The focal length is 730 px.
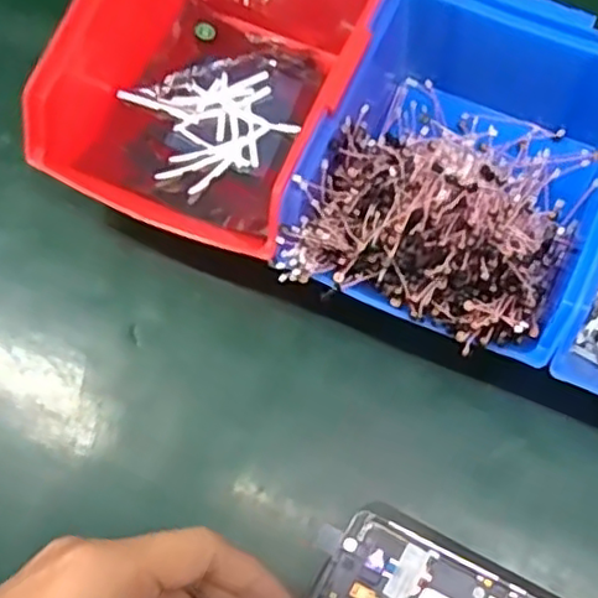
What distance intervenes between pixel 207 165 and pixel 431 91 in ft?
0.384

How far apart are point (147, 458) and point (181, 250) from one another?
10.0 centimetres

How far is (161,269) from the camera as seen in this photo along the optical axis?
0.360 metres

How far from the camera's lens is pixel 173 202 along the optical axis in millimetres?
345

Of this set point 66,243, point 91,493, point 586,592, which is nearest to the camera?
point 586,592

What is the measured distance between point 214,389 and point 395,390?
0.085 meters

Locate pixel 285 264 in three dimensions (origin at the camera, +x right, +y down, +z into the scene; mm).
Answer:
(-5, -12, 305)

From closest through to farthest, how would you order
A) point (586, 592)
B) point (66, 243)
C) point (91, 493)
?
point (586, 592)
point (91, 493)
point (66, 243)

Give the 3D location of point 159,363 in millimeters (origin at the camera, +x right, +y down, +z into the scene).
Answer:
(-65, 32, 346)

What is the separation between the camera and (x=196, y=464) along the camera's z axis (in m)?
0.327

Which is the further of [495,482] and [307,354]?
[307,354]

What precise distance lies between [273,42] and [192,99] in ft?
0.173

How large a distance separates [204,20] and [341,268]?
0.171 m

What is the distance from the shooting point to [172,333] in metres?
0.351

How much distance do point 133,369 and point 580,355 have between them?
0.204m

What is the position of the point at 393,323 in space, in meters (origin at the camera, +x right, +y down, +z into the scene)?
(0.045, 0.013, 0.347)

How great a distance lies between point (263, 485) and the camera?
12.67 inches

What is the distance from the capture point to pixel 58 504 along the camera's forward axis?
12.81 inches

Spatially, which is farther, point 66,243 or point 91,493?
point 66,243

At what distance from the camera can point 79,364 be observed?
1.135ft

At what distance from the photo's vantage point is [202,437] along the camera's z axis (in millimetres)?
332

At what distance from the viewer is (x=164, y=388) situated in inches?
13.45

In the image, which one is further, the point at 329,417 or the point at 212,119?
the point at 212,119
